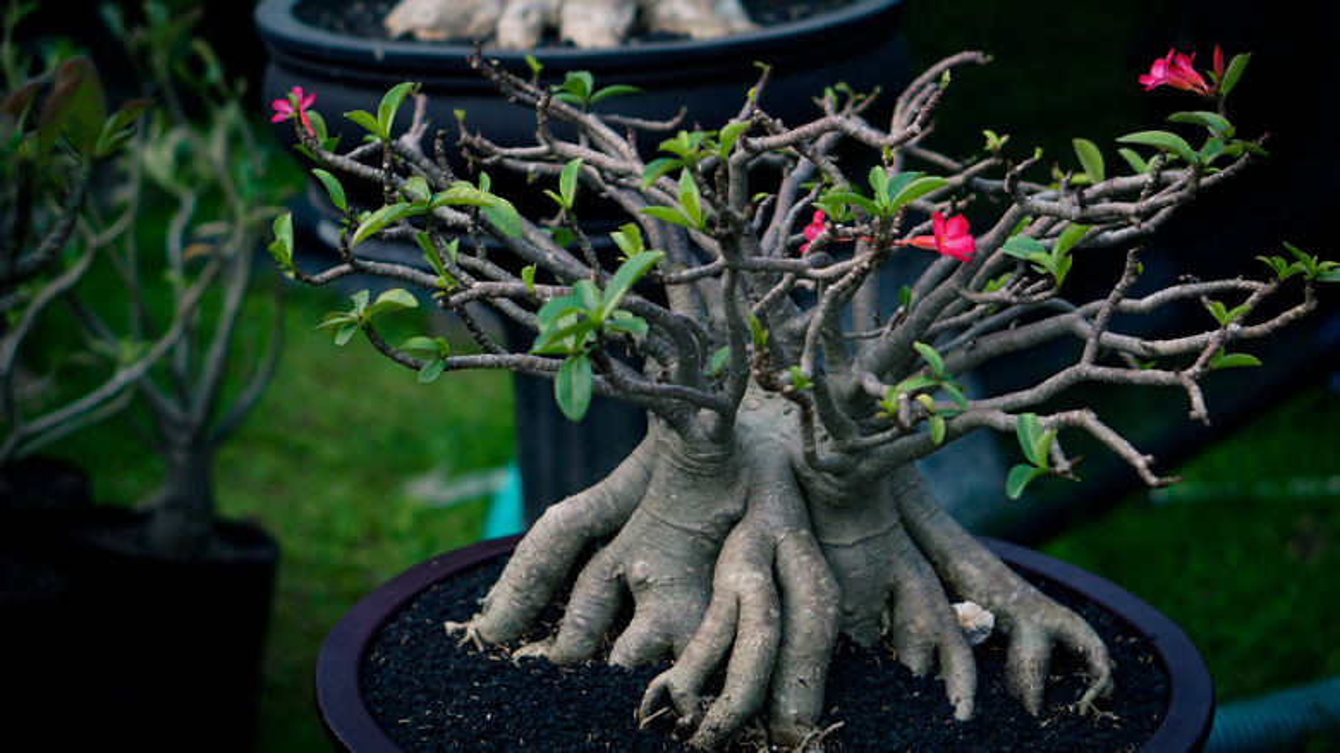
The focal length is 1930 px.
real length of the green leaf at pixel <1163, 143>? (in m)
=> 0.05m.
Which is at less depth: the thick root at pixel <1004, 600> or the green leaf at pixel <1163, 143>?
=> The closer one is the green leaf.
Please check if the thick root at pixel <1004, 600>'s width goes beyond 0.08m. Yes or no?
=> no
